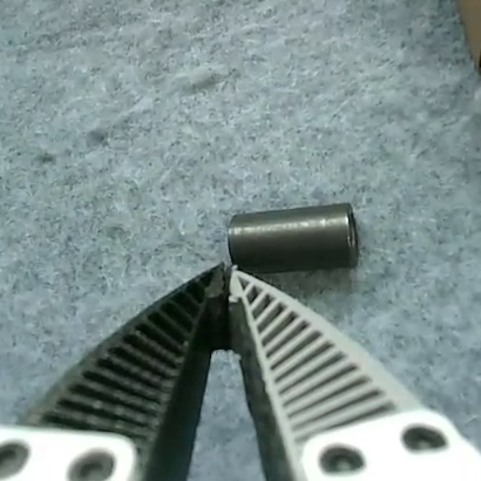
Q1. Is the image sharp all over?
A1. No, it looks a little soft overall, and the nearest parts of the gripper are blurry.

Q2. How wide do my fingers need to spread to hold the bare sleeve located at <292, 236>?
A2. Roughly 1.7 cm.

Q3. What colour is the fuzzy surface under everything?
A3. It is a mottled blue-grey.

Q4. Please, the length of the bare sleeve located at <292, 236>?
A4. About 3.5 cm, I think.

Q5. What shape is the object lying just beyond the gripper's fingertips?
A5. It is a short cylinder lying on its side.

